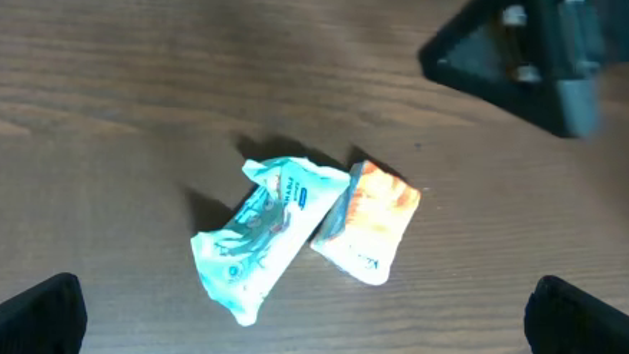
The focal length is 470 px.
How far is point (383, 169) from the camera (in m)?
0.371
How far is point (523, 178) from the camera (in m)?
0.396
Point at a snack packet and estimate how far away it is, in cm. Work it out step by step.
Position in the image: (244, 252)
Opposite edges: (211, 297), (306, 159)
Span in the image = √((306 - 211)² + (297 - 159)²) = 168 px
Actual span ≈ 10.8 cm
Distance from the camera = focal length × actual span / span in the image = 470 × 10.8 / 168 = 30.2 cm
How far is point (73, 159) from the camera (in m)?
0.323
